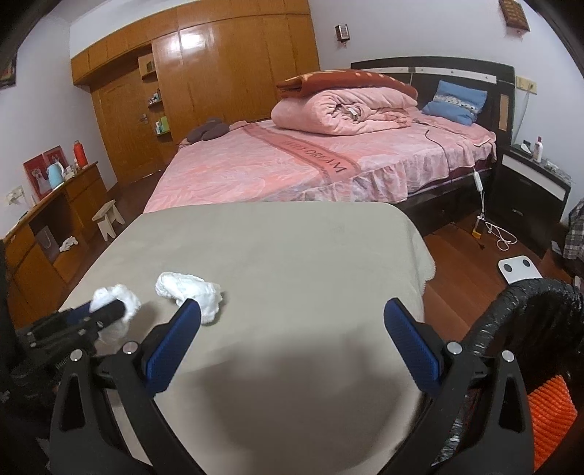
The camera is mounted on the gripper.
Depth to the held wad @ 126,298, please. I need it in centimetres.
16.7 cm
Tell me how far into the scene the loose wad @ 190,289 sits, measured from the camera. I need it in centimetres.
19.8 cm
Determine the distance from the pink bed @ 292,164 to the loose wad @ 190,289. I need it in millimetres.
599 mm
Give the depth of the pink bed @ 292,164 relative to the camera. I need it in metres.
0.710 m
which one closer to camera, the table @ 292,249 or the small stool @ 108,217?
The table
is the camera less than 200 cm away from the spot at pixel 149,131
Nope
